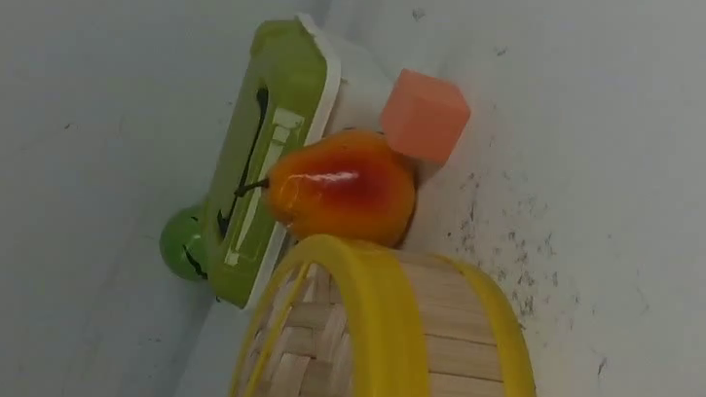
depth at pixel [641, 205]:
33.3 cm.
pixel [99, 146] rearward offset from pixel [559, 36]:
41.2 cm.
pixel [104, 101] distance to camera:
79.8 cm.
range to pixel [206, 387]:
83.8 cm.
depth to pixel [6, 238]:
84.2 cm.
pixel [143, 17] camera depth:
77.2 cm.
